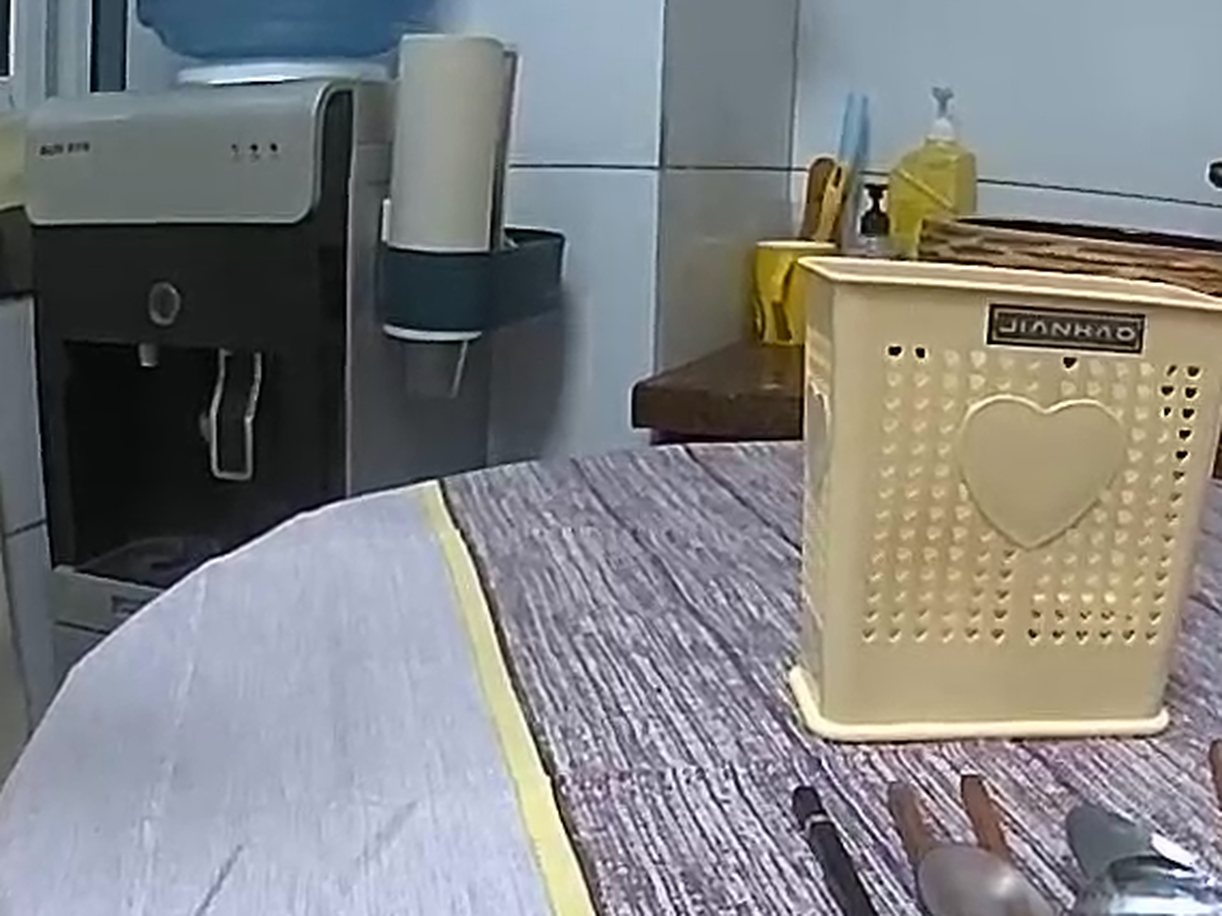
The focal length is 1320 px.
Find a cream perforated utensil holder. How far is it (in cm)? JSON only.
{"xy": [1006, 433], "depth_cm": 40.4}
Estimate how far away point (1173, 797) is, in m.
0.410
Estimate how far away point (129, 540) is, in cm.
106.7
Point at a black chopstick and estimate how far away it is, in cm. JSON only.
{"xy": [816, 820], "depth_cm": 37.3}
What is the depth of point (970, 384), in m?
0.398
